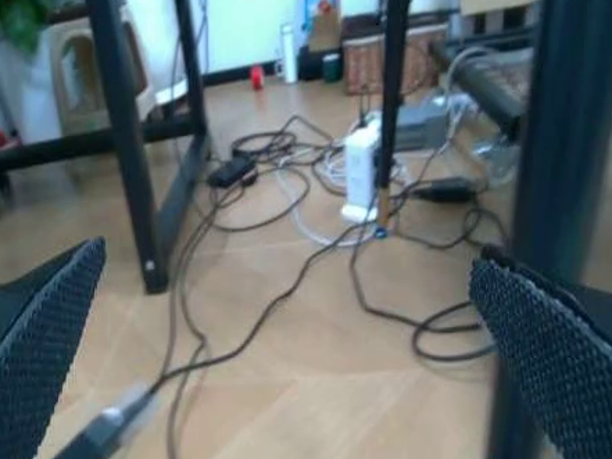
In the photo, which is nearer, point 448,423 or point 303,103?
point 448,423

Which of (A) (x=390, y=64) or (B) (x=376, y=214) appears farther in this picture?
(B) (x=376, y=214)

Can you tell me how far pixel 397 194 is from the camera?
3.933 ft

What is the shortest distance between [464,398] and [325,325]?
10.30 inches

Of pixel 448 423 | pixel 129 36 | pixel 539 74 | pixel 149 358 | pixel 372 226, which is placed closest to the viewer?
pixel 539 74

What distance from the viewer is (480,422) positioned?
0.660m

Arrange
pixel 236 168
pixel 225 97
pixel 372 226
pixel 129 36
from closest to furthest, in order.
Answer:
1. pixel 372 226
2. pixel 236 168
3. pixel 129 36
4. pixel 225 97

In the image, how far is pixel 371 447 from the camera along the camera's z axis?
2.115 ft

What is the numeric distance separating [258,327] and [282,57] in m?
1.641

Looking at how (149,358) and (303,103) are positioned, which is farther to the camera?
(303,103)

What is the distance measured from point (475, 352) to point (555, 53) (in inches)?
21.83

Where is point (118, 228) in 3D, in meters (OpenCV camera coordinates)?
(-0.559, -0.005, 1.280)

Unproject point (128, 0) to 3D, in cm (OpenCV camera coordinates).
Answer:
(-78.2, -75.9, 190.7)

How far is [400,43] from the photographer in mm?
892

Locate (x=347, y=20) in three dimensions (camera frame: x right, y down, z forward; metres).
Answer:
(0.186, -0.722, 2.109)

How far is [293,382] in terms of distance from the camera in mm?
752

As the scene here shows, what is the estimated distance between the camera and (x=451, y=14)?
1927 mm

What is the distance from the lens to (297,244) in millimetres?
1094

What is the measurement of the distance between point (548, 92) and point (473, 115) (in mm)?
1412

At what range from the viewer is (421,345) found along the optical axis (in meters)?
0.788

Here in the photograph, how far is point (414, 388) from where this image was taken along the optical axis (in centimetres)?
72.0

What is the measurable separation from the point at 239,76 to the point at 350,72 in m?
0.807

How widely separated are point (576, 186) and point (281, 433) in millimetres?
511
